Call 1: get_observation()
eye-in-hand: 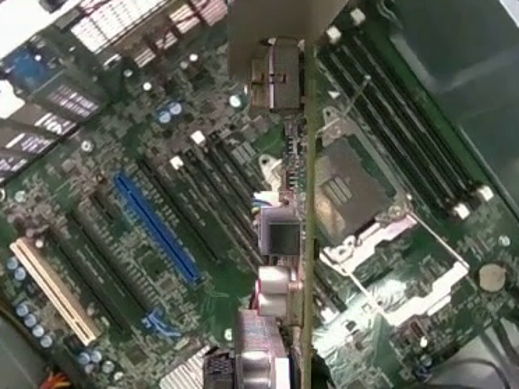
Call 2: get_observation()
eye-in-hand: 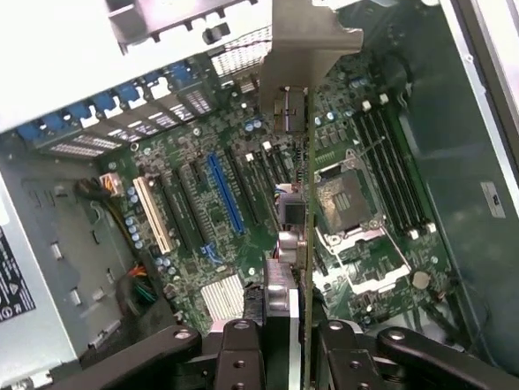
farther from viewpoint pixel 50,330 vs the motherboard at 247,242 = motherboard at 247,242
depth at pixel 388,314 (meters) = 0.386
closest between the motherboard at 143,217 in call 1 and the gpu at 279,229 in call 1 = gpu
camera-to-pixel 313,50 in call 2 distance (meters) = 0.098
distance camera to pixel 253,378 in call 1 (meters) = 0.121
